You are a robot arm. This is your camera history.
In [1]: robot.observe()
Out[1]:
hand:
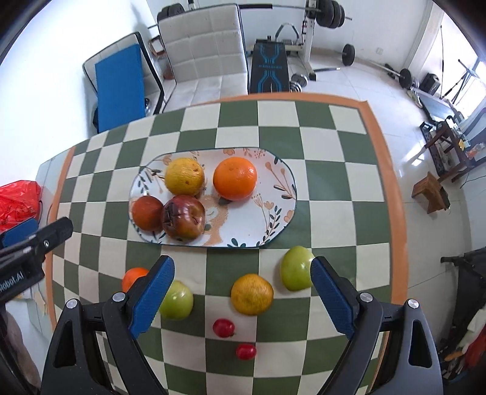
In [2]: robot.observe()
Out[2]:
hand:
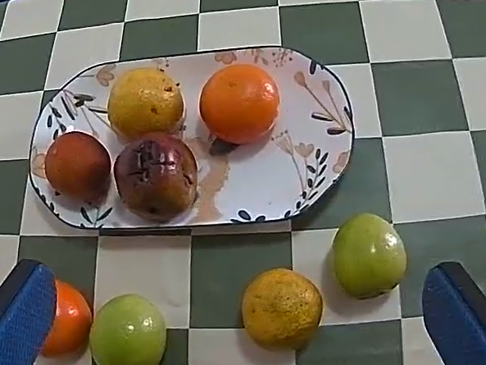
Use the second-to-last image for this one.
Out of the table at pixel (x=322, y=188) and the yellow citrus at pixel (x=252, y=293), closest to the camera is the yellow citrus.
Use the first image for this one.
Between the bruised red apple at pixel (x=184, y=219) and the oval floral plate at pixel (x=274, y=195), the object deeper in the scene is the oval floral plate.
